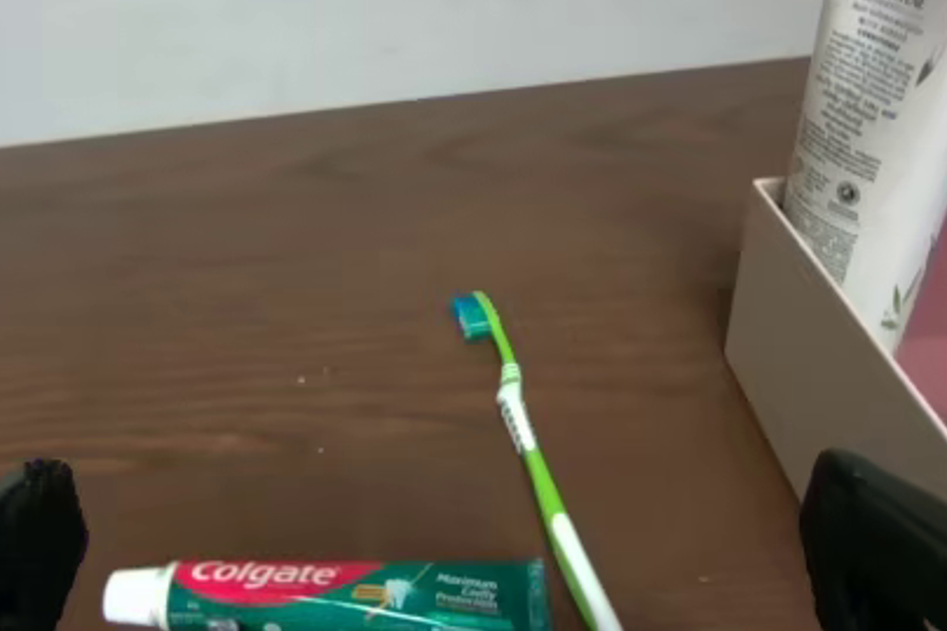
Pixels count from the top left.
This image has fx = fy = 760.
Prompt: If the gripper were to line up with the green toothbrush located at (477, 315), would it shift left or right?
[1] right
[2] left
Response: 1

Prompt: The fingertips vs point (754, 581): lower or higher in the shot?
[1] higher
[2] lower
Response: 1

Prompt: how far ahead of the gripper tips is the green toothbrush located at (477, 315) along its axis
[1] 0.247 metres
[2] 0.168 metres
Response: 1

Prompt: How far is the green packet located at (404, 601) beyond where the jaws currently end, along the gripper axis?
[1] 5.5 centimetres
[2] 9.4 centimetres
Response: 2

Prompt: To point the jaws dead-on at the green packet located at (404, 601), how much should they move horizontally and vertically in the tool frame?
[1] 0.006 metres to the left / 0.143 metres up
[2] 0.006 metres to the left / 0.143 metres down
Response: 2

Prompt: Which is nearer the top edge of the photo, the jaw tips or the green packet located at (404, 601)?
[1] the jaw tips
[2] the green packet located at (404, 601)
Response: 1

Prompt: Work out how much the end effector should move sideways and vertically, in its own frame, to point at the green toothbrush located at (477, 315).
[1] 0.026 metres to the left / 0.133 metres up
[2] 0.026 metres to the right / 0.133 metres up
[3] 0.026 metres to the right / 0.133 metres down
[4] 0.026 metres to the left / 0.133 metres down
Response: 3

